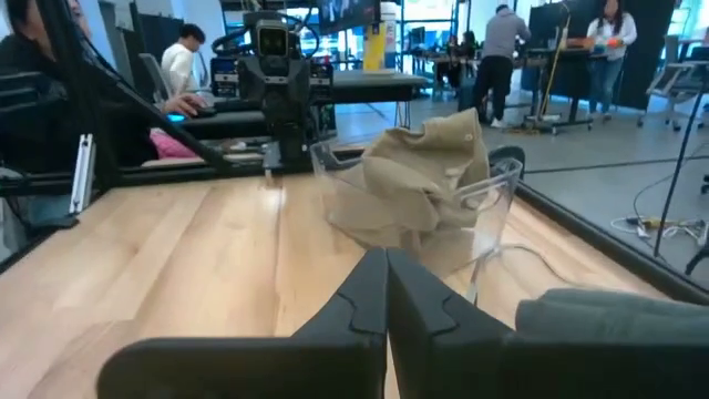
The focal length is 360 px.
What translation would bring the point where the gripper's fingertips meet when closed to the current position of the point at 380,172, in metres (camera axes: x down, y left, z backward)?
(-0.049, -0.019, -0.264)

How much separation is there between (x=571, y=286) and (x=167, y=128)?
2.334ft

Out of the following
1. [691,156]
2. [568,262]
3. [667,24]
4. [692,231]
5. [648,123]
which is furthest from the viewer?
[648,123]

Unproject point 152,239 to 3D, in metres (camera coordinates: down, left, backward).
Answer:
(0.053, 0.274, -0.492)

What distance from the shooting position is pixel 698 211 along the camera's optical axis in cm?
226.8

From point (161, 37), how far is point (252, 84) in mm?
3735

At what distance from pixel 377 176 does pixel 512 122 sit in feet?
14.708

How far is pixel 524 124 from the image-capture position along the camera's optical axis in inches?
164.83

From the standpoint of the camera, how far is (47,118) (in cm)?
69.1

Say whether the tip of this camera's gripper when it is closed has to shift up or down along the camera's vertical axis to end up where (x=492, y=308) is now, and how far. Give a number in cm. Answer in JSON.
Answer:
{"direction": "down", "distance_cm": 8.4}

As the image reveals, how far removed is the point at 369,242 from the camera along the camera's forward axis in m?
0.443

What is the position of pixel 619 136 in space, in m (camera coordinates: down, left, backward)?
(-0.707, -2.933, -3.892)

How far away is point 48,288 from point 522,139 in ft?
13.982

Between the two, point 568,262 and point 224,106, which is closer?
point 568,262

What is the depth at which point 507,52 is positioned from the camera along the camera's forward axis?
12.141 feet

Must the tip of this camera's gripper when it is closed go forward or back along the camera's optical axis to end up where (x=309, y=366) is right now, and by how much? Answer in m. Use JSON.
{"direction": "back", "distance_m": 0.074}

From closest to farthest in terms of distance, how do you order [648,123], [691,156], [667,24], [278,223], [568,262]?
[568,262] < [278,223] < [691,156] < [667,24] < [648,123]

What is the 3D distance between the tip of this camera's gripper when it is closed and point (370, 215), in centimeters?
30.5

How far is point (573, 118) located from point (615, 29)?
0.961 meters

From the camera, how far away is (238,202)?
0.604 metres

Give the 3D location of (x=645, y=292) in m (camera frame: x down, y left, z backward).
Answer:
(0.091, -0.295, -0.357)

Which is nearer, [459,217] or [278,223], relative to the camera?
[459,217]

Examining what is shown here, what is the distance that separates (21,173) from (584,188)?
120.85 inches

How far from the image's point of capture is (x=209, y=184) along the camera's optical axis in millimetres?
689

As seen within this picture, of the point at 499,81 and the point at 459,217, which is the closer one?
the point at 459,217

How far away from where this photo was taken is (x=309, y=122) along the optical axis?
0.722 meters

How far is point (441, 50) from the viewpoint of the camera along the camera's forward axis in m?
4.681
